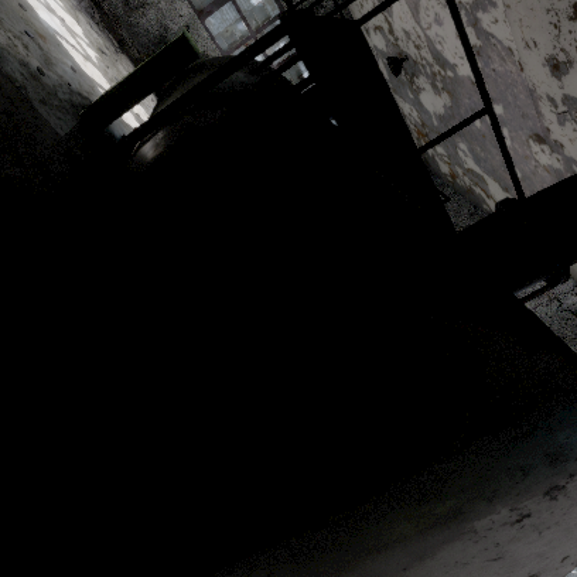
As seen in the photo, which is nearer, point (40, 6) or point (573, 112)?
point (573, 112)

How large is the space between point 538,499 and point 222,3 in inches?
611

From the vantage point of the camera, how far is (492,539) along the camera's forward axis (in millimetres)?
2876

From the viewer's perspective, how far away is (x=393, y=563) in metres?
2.87

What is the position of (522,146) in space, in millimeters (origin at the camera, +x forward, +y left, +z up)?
(9324, -4687, 2936)

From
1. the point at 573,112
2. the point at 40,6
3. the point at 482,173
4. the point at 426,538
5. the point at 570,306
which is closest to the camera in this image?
the point at 426,538

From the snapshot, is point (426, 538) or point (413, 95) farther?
point (413, 95)

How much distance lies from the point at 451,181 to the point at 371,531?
48.7 feet

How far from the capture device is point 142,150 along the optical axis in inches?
191

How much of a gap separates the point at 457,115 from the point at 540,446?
10872mm

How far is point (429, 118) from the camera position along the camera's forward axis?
1370cm

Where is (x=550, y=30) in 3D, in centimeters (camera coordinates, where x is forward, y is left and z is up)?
(637, -365, 366)

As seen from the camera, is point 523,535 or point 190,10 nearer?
point 523,535

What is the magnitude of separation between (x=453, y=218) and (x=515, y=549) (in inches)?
517

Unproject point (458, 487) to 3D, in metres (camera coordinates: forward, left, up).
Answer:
(2.52, -0.87, -1.01)

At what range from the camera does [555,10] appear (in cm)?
605

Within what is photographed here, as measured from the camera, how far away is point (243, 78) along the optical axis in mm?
6351

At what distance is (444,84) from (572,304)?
19.4ft

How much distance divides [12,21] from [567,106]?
945 centimetres

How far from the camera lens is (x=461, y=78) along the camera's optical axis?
994 centimetres

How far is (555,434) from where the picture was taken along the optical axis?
7.85 ft

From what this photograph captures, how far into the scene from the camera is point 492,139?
34.2ft

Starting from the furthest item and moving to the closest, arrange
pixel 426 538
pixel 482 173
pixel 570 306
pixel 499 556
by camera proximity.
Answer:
1. pixel 482 173
2. pixel 570 306
3. pixel 499 556
4. pixel 426 538
